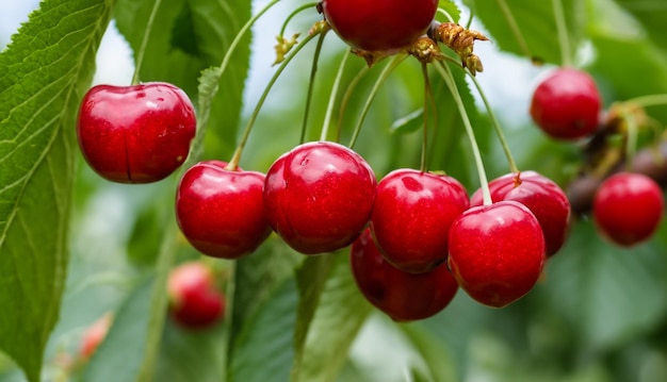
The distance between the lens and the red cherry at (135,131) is 29.1cm.
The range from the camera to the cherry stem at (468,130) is 30.4cm.
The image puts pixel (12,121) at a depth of 30.2cm.
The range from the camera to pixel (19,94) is 30.1cm.
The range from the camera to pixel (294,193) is 28.5cm.
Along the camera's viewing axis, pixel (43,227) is 32.6cm out.
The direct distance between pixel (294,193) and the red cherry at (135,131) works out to 3.6cm.
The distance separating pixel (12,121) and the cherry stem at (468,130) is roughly 9.8cm.
